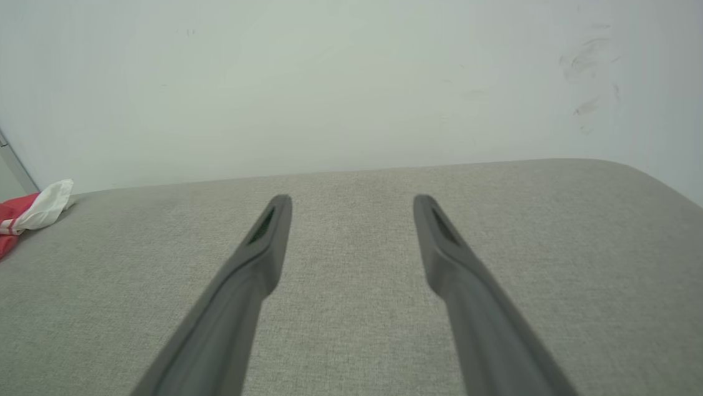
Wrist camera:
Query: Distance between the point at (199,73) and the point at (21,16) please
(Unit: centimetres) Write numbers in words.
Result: Forty-four centimetres.
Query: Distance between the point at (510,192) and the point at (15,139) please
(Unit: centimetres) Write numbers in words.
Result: One hundred twenty-one centimetres.
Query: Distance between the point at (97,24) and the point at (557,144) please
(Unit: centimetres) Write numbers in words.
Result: Ninety-nine centimetres.
